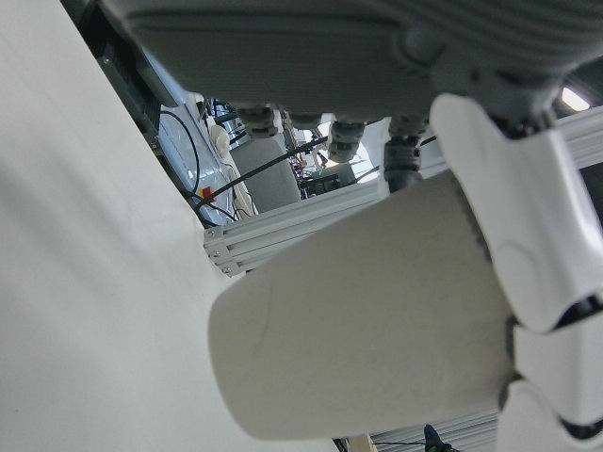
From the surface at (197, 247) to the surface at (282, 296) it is 44.2 centimeters.
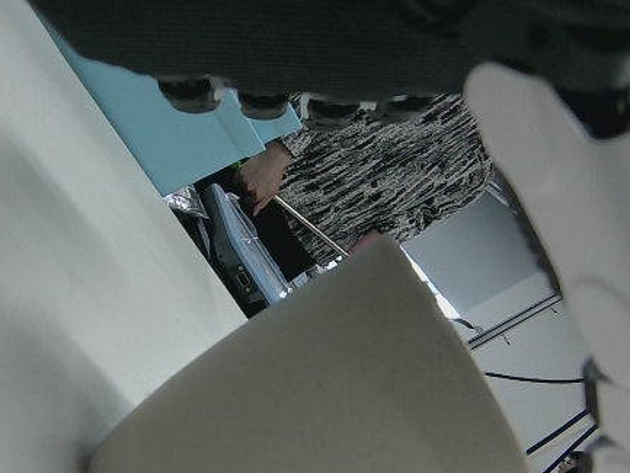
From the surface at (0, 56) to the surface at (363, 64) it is 28.9 centimeters.
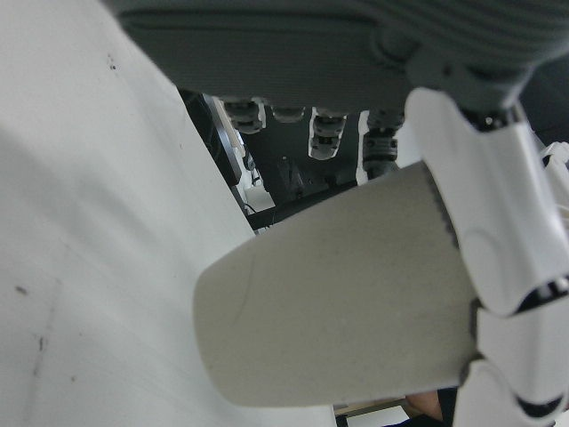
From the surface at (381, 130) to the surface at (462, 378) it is 12.0 centimeters.
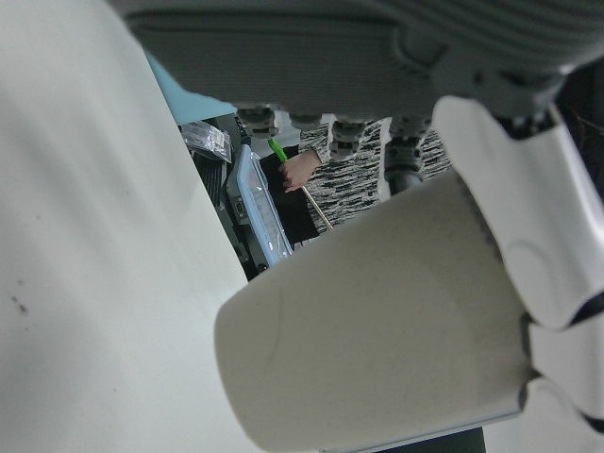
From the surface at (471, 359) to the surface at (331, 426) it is 4.0 centimeters.
